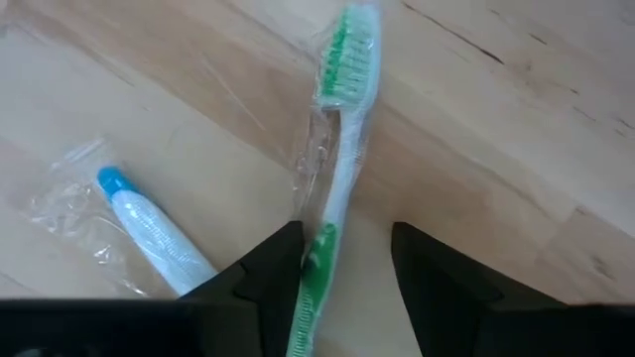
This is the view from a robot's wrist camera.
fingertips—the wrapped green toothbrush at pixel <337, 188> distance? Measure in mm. Right now, the wrapped green toothbrush at pixel <337, 188> is 24 millimetres from the gripper tips.
